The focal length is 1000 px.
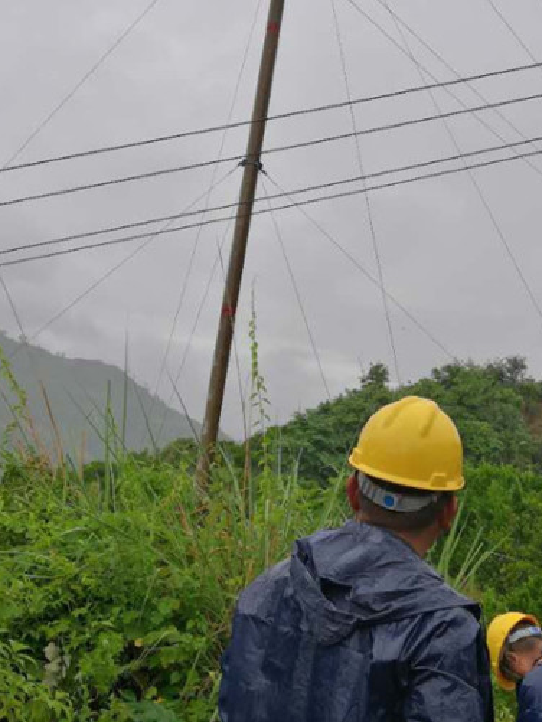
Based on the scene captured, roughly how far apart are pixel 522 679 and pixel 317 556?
6.61 feet

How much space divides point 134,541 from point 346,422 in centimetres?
1635

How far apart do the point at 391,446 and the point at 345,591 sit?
1.31ft

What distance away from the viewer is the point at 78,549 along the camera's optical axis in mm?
5129

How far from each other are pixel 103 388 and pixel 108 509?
0.84 metres

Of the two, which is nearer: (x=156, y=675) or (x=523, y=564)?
(x=156, y=675)

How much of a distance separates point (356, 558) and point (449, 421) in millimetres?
524

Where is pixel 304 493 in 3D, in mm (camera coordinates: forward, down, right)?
(5956, 772, 206)

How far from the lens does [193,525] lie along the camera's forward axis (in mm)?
5578

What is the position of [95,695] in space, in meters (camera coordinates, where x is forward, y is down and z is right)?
(4.84, 1.53, -0.79)

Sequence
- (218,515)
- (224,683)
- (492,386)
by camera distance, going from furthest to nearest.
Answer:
(492,386)
(218,515)
(224,683)

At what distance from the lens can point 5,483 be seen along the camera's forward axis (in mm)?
5944

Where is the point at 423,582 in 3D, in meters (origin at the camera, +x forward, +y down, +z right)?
(2.11, 0.46, 0.32)

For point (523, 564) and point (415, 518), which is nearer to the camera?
point (415, 518)

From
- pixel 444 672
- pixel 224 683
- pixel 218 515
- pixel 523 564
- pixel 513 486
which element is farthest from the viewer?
pixel 513 486

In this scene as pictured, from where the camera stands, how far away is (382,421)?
2472mm

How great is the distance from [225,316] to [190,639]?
6.12m

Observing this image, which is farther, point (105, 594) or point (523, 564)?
point (523, 564)

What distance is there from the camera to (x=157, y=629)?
489 centimetres

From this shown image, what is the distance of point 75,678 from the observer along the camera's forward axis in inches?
185

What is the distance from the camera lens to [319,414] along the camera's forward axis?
22.4 metres

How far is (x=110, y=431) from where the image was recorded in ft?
20.2

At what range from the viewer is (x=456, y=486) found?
245cm
